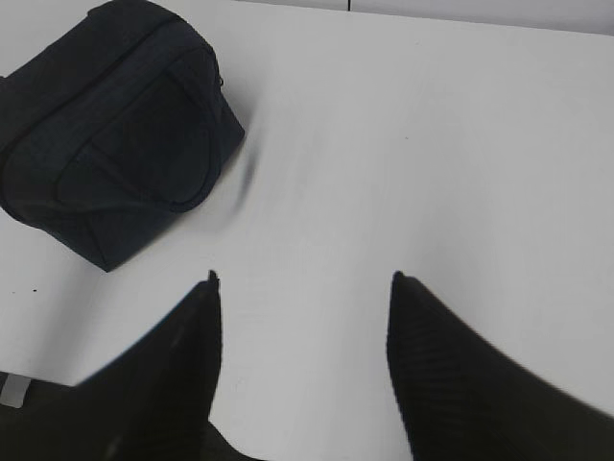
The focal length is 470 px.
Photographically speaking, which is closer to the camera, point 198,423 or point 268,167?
point 198,423

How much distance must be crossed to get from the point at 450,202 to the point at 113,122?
0.36m

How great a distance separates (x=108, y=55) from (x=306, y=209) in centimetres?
25.3

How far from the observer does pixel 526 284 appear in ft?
1.59

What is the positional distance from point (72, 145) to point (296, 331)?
264 millimetres

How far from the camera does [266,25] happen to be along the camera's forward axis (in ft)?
2.27

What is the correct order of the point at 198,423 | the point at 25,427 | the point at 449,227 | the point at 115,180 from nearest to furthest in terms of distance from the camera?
the point at 25,427, the point at 198,423, the point at 115,180, the point at 449,227

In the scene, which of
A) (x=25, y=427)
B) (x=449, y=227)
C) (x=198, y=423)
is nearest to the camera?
(x=25, y=427)

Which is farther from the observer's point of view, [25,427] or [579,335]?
[579,335]

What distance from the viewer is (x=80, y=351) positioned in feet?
1.55

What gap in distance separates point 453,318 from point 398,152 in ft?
1.61

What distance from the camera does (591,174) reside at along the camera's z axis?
1.785 ft

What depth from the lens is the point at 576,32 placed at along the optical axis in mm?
661

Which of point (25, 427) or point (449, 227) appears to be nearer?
point (25, 427)

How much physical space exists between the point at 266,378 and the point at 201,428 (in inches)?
14.40

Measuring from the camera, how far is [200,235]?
529 millimetres

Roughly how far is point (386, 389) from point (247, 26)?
1.740ft

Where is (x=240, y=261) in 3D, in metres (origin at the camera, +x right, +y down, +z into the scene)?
(-0.075, 0.054, 0.512)

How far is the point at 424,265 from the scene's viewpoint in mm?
500

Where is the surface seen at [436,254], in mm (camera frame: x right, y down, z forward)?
(137, 44, 506)

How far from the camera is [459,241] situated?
1.678 ft

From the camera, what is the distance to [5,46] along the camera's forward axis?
689 mm

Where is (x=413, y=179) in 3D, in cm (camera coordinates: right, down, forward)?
(12.3, -3.9, 55.3)
